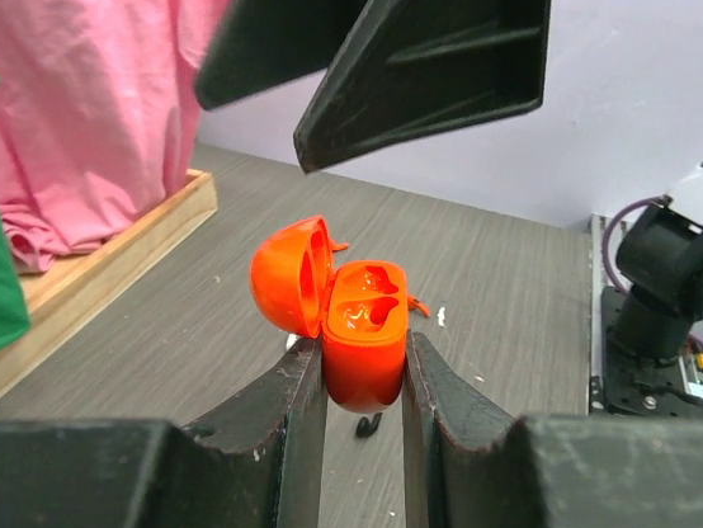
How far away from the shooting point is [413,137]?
158 millimetres

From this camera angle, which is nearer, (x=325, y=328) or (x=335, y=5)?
(x=325, y=328)

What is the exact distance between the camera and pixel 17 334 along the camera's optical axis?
1.158ft

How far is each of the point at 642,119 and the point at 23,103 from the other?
74.4cm

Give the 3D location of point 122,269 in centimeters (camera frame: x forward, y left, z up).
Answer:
(51.3, 23.3, -0.6)

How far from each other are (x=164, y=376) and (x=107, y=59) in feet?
1.02

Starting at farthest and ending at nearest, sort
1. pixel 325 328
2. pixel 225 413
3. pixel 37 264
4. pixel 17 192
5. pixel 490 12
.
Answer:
1. pixel 17 192
2. pixel 37 264
3. pixel 490 12
4. pixel 325 328
5. pixel 225 413

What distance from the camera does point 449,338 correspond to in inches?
19.34

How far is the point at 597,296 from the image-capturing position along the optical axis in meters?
0.56

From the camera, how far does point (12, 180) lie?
58.2cm

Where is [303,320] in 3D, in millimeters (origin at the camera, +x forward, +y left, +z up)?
(113, 11, -13)

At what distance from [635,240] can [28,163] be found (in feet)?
2.09

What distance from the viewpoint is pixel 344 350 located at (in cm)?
11.2

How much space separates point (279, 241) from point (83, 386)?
374mm

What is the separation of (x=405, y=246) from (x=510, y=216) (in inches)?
7.76

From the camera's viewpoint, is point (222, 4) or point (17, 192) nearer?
point (222, 4)

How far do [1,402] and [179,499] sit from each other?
1.473 feet

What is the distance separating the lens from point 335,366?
0.12 m

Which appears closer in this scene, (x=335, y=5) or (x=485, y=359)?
(x=335, y=5)

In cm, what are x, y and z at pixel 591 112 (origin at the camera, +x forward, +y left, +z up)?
(67.7, -33.1, 20.8)

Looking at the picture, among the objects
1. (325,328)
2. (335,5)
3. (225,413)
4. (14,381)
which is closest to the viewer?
(225,413)

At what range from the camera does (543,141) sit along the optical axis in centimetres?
71.7

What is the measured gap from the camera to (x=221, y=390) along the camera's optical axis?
418 mm
